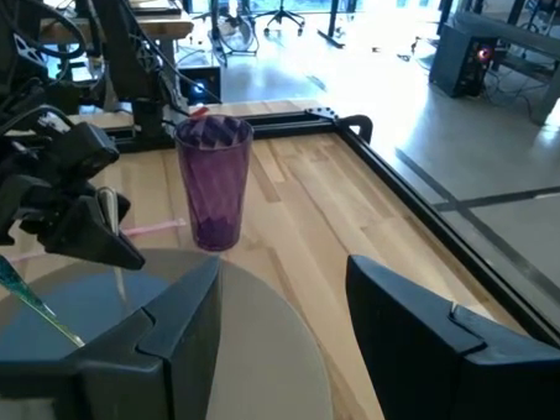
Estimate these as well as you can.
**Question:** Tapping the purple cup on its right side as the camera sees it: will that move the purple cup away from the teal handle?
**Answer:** no

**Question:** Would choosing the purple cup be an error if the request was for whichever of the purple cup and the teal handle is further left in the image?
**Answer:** yes

